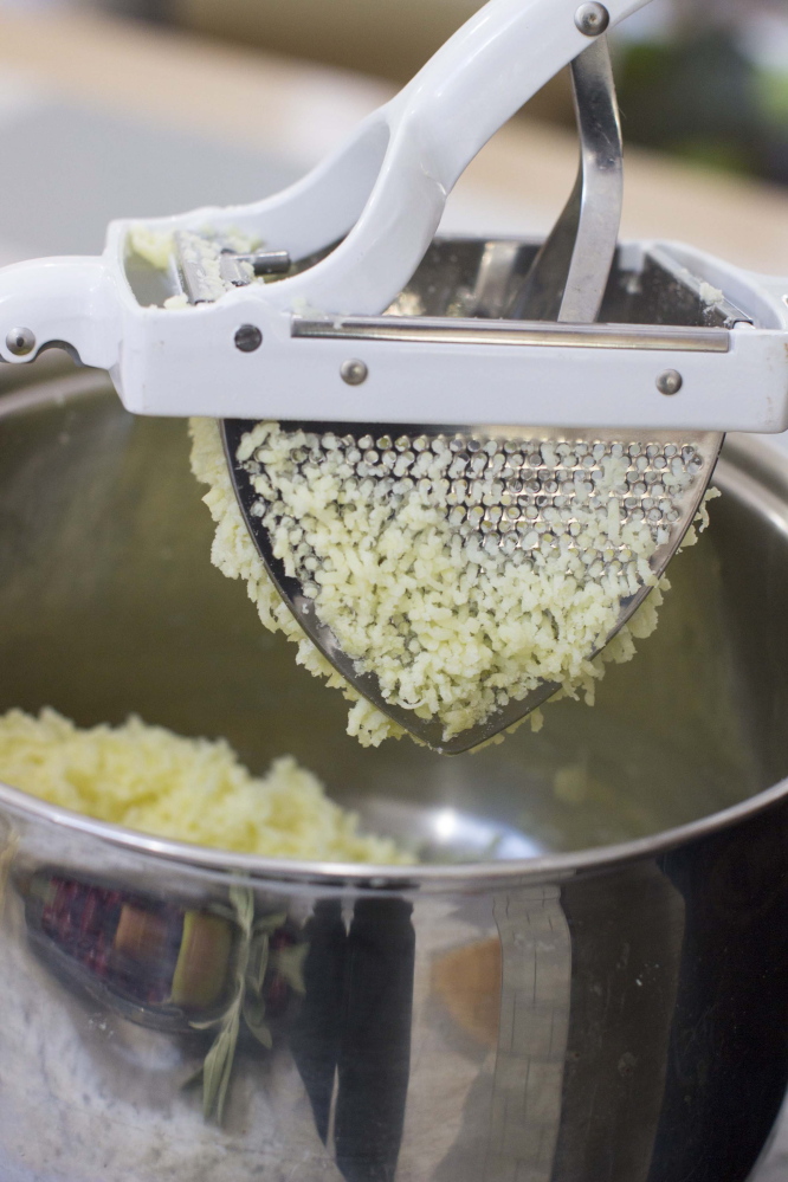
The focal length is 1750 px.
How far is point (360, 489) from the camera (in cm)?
28.9
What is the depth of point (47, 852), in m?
0.254
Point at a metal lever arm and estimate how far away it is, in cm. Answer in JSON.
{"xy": [585, 210], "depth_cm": 30.7}
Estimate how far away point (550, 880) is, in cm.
24.9
